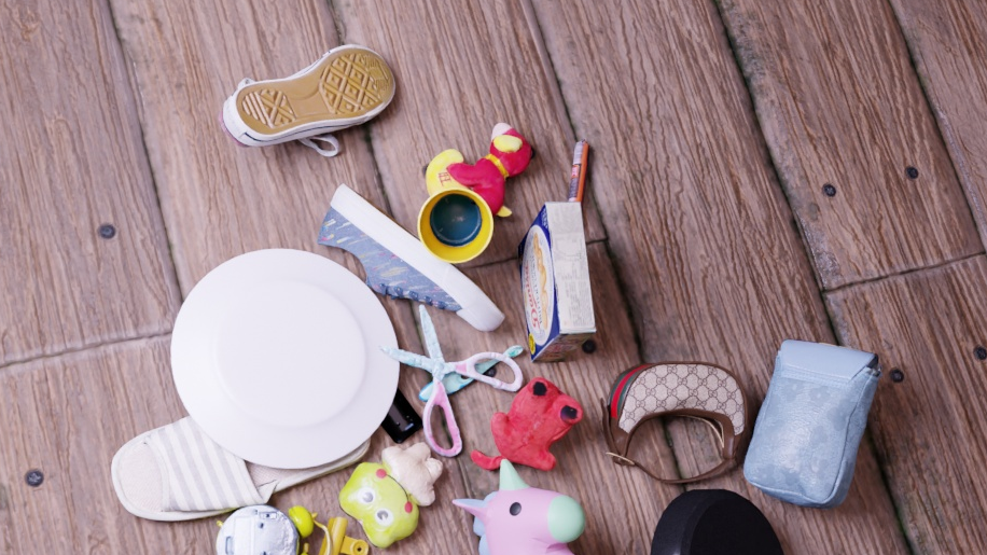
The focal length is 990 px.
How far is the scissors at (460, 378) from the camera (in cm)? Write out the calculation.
Edge pixels: (522, 348), (429, 447)
True size parallel to the image plane ≈ 15.0 cm
Size in the image = √((522 − 429)² + (447 − 348)²) = 136 px
Depth = focal length × true size ÷ size in the image = 990 × 15.0 ÷ 136 = 109.2 cm
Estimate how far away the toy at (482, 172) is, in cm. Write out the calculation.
Edge pixels: (426, 184), (510, 211)
True size parallel to the image plane ≈ 10.3 cm
Size in the image = √((510 − 426)² + (211 − 184)²) = 88 px
Depth = focal length × true size ÷ size in the image = 990 × 10.3 ÷ 88 = 115.9 cm
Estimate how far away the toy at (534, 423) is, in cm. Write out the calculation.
Edge pixels: (546, 378), (491, 471)
True size parallel to the image plane ≈ 11.9 cm
Size in the image = √((546 − 491)² + (471 − 378)²) = 108 px
Depth = focal length × true size ÷ size in the image = 990 × 11.9 ÷ 108 = 109.1 cm
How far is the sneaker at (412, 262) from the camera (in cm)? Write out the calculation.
Edge pixels: (329, 205), (494, 330)
True size parallel to the image plane ≈ 23.0 cm
Size in the image = √((494 − 329)² + (330 − 205)²) = 207 px
Depth = focal length × true size ÷ size in the image = 990 × 23.0 ÷ 207 = 110.0 cm
